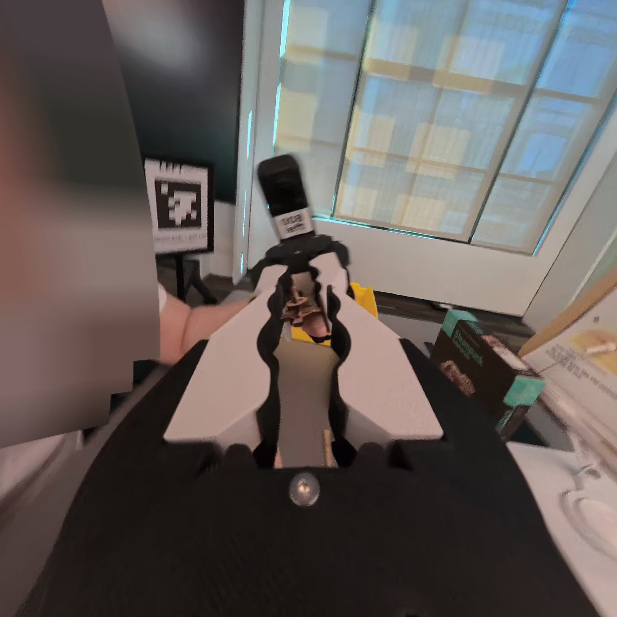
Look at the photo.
how far away is the wooden assembly located at (295, 305) from the spot at (454, 489)
(1) 13cm
(2) 24cm
1
how far away is the spot at (412, 43) from the spot at (510, 221)
(1) 582cm
(2) 336cm
(3) 194cm
(4) 1008cm
3
how far away is the spot at (434, 85) from the spot at (211, 330)
(1) 636cm
(2) 313cm
2
how far away is the spot at (523, 168) from the spot at (466, 344)
(1) 463cm
(2) 322cm
2
Please tell me the depth of the spot at (466, 344) as seen from the camera.
(1) 21cm
(2) 82cm
(3) 10cm
(4) 41cm
4
Tell me the distance from the viewpoint to the wooden assembly located at (295, 305).
(1) 8cm
(2) 17cm
2
What is the distance between the camera and the spot at (523, 168)?
(1) 457cm
(2) 258cm
2
Is it the spot at (434, 85) or the spot at (510, 221) that's closer to the camera?
(1) the spot at (434, 85)
(2) the spot at (510, 221)
1
